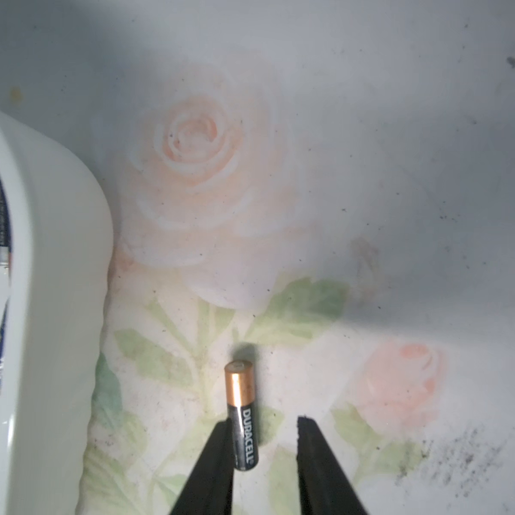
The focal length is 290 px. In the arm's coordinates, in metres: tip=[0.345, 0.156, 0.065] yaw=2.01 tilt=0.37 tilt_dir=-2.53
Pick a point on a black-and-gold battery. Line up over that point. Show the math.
Black-and-gold battery: pixel (241, 395)
Where the gripper would land: (264, 360)
Offset right in the picture ≈ -0.010 m
Offset up in the picture ≈ -0.011 m
Picture right, in the arm's axes = (cos(yaw), sin(yaw)) = (cos(2.01), sin(2.01)) = (-0.425, 0.905)
Picture up, in the arm's axes = (-sin(yaw), cos(yaw)) = (-0.905, -0.425)
Move = offset right · picture right + offset up · picture up = -0.010 · (-0.425, 0.905) + (-0.011) · (-0.905, -0.425) = (0.014, -0.004) m
Goal = tip + move = (0.345, 0.156) + (0.014, -0.004) = (0.359, 0.152) m
Distance to move = √(0.014² + (-0.004)²) = 0.015 m
Lined up before moving (within 0.02 m)? 0.015 < 0.02, so yes
